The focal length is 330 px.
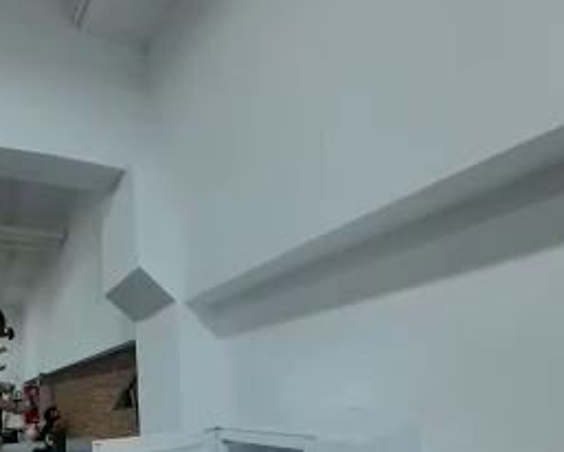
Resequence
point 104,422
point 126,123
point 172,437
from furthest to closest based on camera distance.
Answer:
point 104,422 → point 126,123 → point 172,437

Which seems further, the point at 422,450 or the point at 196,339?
the point at 196,339

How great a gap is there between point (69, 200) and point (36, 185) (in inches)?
15.98

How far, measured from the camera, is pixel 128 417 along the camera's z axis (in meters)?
1.660

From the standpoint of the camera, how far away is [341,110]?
3.088 ft

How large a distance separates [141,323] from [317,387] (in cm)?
88.5

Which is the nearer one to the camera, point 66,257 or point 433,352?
point 433,352

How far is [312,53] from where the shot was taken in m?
1.043

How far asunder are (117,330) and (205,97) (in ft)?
4.457

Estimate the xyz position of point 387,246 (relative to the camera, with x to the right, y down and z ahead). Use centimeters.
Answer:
(27.6, 4.6, 94.9)

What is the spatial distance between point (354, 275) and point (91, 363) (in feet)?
7.658

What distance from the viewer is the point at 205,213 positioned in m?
1.266

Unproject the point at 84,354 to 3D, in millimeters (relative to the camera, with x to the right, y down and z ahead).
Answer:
(-1472, 945, 2100)

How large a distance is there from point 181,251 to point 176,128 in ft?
1.962

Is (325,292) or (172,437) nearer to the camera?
(172,437)

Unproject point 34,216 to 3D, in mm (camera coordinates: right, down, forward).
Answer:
(-2583, -282, 2997)

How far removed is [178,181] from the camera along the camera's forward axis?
1444 millimetres

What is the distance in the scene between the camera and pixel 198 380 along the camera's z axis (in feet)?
3.757

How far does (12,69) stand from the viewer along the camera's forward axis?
4.198ft

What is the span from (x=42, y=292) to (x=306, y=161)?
4.141m

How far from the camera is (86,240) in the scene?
2.474 meters

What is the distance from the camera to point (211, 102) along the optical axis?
1.370 m

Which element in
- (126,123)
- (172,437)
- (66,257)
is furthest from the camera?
(66,257)
